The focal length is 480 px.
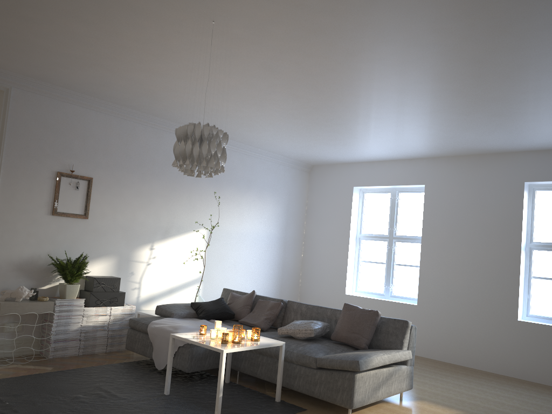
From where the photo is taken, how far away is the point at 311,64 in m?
3.83

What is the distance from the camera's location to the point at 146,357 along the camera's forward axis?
17.0 feet

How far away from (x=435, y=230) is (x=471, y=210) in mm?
564

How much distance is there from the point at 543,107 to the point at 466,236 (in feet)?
7.85

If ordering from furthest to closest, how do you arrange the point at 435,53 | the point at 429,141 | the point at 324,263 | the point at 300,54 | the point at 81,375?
the point at 324,263 → the point at 429,141 → the point at 81,375 → the point at 300,54 → the point at 435,53

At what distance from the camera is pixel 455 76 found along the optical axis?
382 centimetres

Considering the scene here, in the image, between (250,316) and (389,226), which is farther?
(389,226)

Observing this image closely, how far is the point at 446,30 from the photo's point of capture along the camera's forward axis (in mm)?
3087

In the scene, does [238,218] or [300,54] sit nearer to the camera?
[300,54]

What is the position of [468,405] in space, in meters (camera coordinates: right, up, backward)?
(1.79, -1.78, -4.46)

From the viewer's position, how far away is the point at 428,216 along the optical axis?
6.75 m

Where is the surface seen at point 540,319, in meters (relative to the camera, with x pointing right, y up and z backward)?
(3.25, -1.29, -5.86)

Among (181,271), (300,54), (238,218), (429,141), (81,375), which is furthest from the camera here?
(238,218)

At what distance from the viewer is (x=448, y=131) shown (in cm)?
539

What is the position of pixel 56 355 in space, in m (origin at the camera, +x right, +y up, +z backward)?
(-2.23, -1.43, -4.86)

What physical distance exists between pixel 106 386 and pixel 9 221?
1971mm

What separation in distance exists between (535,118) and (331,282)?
4017mm

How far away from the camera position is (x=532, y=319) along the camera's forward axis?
19.4ft

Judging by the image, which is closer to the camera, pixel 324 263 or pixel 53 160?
pixel 53 160

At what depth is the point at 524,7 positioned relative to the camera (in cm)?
274

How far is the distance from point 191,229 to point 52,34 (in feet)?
10.6

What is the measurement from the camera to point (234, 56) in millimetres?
3808

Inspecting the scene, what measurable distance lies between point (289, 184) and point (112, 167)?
10.4 feet
